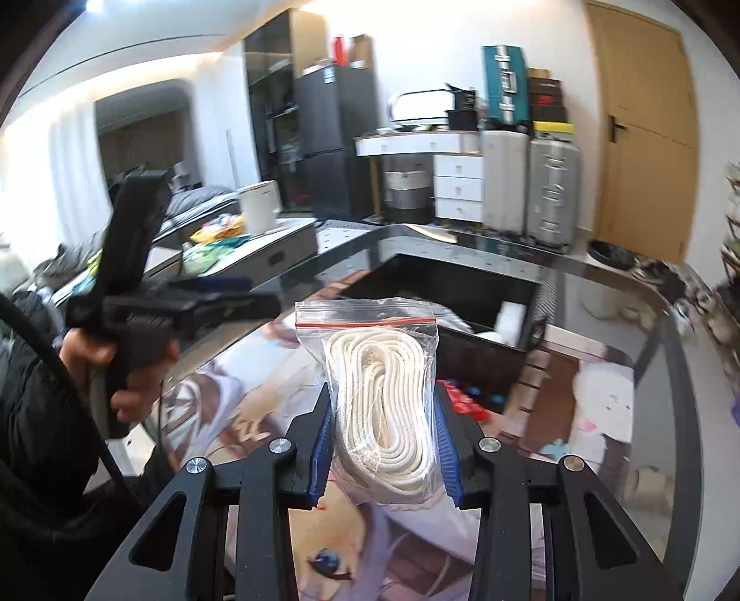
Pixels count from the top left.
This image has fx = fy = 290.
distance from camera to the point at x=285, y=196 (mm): 2847
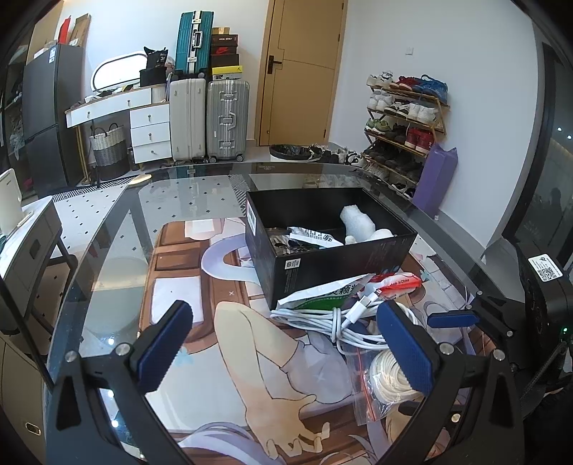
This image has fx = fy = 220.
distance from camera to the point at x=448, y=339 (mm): 187
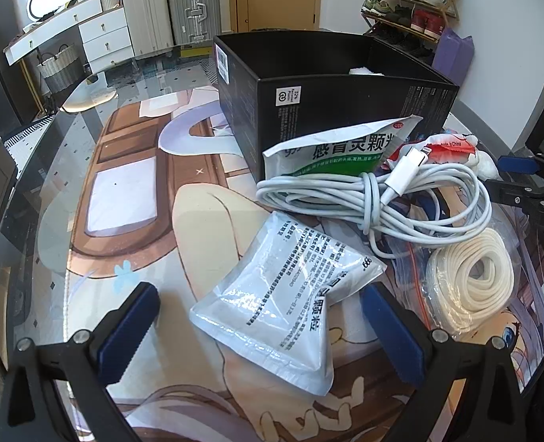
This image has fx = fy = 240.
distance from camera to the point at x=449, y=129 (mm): 225
